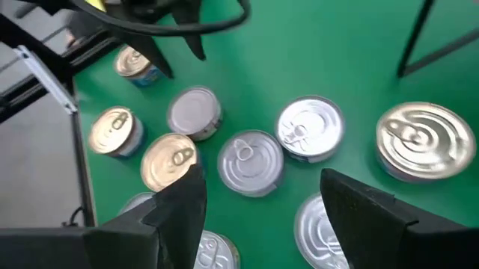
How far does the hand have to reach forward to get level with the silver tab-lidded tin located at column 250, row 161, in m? 0.188
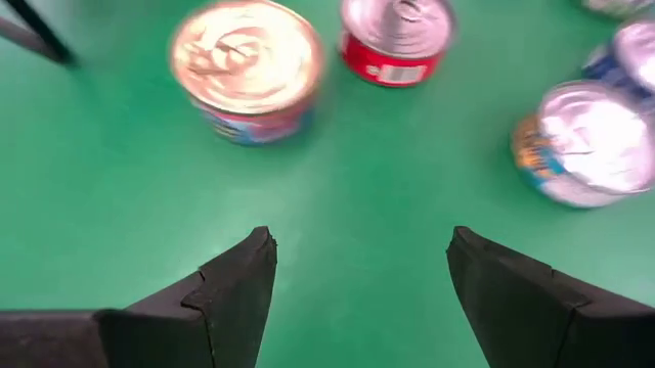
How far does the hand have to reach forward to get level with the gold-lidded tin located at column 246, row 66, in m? 0.104
